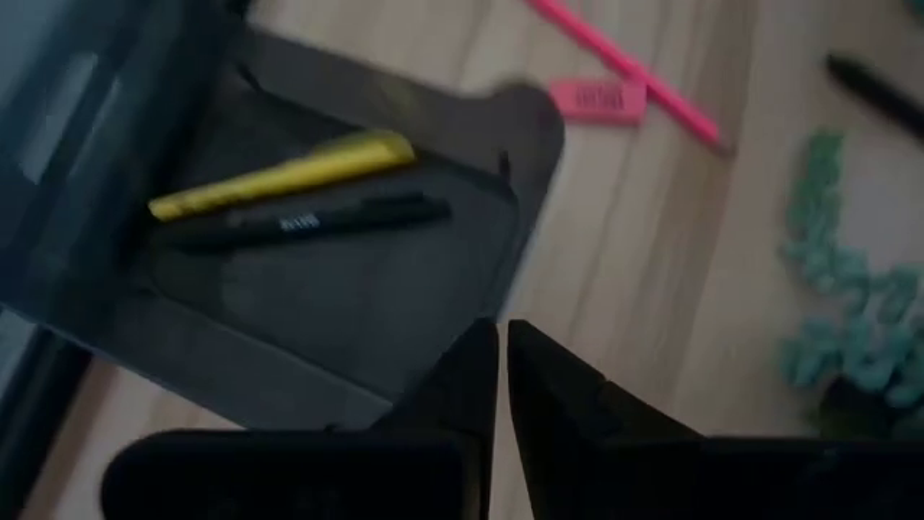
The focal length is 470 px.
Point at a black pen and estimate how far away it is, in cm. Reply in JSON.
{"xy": [402, 210], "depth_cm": 23.1}
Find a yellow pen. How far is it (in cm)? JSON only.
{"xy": [354, 156], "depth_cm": 22.8}
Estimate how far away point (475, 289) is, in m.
0.225
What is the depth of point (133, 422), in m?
0.229
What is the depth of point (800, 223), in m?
0.214
